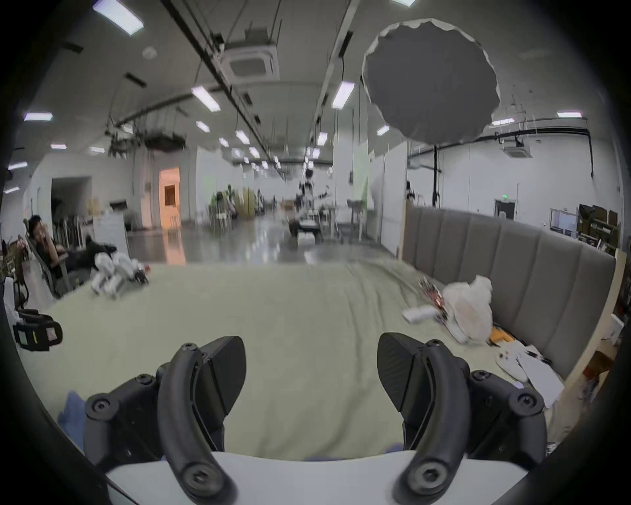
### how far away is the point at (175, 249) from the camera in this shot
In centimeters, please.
324 cm.

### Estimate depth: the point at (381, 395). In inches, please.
11 in.

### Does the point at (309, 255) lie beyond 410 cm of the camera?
No.

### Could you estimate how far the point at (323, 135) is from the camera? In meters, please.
6.07 m.

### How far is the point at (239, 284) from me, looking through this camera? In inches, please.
30 in.

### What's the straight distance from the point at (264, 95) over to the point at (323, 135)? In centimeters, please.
264 cm.

